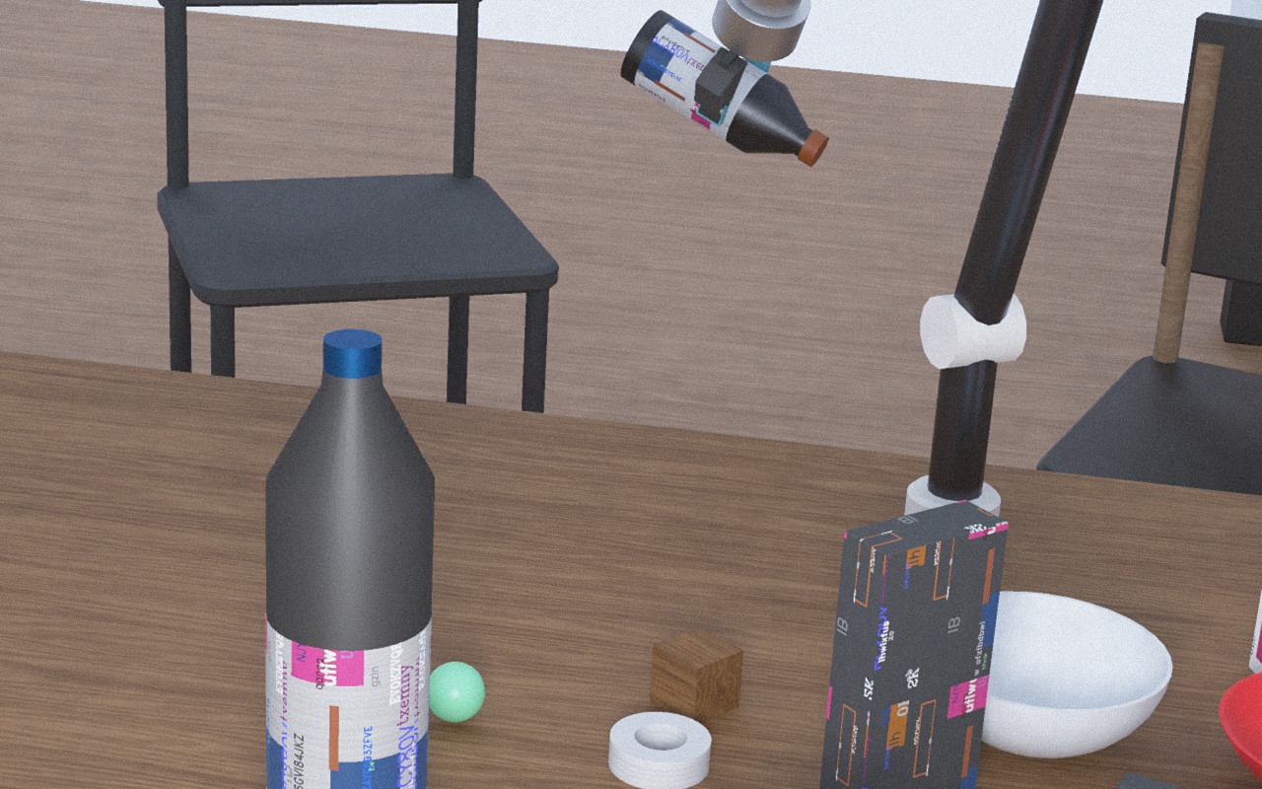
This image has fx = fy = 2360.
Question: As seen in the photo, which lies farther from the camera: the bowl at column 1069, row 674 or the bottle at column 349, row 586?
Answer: The bowl.

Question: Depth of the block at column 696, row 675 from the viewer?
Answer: 1.5 metres.

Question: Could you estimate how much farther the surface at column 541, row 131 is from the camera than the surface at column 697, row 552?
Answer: 3.4 metres.

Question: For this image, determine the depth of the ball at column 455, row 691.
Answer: 1.5 metres.

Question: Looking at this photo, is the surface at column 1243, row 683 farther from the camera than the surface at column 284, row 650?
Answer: Yes.

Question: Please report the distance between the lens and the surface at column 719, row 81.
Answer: 2.0 metres.

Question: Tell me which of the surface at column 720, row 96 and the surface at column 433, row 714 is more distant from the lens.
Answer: The surface at column 720, row 96.

